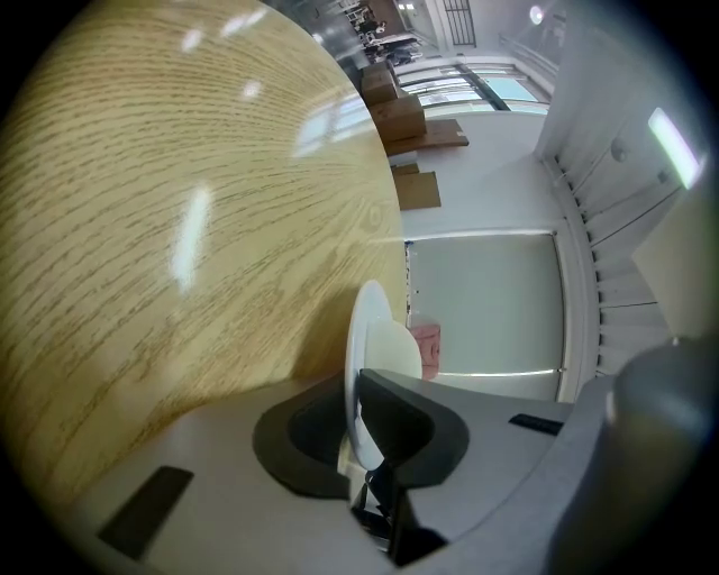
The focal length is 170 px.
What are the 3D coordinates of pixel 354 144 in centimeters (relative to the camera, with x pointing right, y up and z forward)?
(-0.1, 16.1, 15.6)

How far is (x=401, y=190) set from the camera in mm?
2116

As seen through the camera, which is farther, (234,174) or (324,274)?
(324,274)

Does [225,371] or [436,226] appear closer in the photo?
[225,371]

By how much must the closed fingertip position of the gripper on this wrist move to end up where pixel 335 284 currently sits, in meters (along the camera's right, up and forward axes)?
(-0.023, 0.057, 0.014)

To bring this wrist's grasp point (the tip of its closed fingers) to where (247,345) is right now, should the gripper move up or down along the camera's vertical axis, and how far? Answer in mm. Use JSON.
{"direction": "up", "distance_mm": 30}

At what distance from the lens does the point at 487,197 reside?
1.683m

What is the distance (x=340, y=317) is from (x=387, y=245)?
0.174m

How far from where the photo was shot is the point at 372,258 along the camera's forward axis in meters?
0.199

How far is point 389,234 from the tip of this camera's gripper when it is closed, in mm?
232

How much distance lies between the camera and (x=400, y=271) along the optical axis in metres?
0.372

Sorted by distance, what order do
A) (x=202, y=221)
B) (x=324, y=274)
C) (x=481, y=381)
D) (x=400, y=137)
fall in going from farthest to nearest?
1. (x=400, y=137)
2. (x=481, y=381)
3. (x=324, y=274)
4. (x=202, y=221)

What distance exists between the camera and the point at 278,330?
7.7 cm

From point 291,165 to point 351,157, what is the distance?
9.7 cm

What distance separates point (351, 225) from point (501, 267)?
233.1 cm

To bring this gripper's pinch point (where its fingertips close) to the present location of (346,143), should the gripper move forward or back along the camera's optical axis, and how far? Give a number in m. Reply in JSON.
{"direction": "forward", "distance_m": 0.030}

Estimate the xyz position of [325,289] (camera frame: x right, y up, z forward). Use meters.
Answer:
(-0.020, 0.000, 0.113)

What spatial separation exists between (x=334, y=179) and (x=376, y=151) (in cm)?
18.0

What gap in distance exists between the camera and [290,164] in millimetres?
80

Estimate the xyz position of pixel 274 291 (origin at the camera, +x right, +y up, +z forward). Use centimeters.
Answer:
(-3.8, -0.1, 7.6)

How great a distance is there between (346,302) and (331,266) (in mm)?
32

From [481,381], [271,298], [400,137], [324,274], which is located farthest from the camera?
[400,137]

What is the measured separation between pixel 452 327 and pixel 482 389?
0.868 m

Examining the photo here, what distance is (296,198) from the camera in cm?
8.7

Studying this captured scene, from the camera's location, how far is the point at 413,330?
5.431 feet

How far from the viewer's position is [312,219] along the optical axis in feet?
0.329

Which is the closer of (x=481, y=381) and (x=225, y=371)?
(x=225, y=371)
